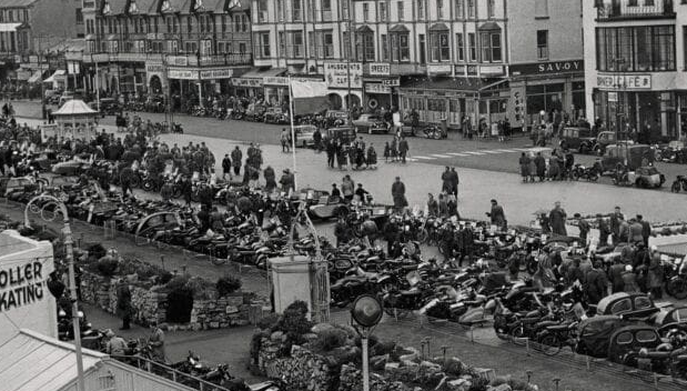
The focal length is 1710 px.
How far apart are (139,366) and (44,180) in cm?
4089

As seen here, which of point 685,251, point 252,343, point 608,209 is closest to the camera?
point 252,343

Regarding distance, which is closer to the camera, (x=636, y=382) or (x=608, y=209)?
(x=636, y=382)

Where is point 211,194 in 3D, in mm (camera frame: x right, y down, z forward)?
(-4985, -19, 64752)

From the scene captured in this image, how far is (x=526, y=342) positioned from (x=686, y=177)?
2746 centimetres

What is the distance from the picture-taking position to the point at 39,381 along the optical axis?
33277 millimetres

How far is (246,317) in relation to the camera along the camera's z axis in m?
45.9

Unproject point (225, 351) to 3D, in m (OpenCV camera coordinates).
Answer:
(-2.90, 3.85, 42.26)

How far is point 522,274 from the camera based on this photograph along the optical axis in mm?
48126

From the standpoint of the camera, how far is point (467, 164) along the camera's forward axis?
3041 inches

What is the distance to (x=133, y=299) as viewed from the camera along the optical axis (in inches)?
1857

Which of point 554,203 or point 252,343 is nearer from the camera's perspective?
point 252,343

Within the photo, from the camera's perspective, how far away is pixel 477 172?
241 ft

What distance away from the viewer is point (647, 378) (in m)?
34.1

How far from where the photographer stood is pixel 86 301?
50489 mm

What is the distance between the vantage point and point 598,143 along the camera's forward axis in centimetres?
7776

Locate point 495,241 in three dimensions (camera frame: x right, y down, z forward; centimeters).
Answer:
(447, 135, 5004)

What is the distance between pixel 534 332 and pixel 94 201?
31824 mm

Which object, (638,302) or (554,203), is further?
(554,203)

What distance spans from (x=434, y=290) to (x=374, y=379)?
339 inches

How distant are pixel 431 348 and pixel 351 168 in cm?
3886

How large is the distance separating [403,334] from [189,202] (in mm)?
29039

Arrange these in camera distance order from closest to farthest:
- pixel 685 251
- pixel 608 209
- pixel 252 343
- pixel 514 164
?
1. pixel 252 343
2. pixel 685 251
3. pixel 608 209
4. pixel 514 164
